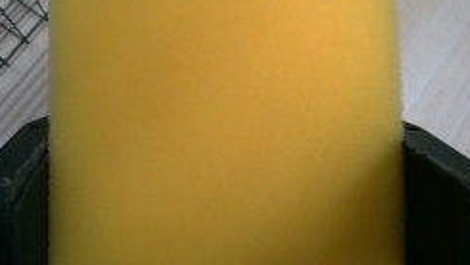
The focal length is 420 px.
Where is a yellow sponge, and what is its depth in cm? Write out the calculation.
Pixel: (227, 216)
Endpoints: (52, 132), (399, 132)
Size in pixels = 399 - 52 = 347 px
Actual size: about 6.5 cm
Distance from the camera = focal length * actual size / size in pixels = 420 * 6.5 / 347 = 7.9 cm
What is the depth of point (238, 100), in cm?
7.1
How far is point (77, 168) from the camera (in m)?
0.074
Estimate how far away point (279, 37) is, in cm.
7.1
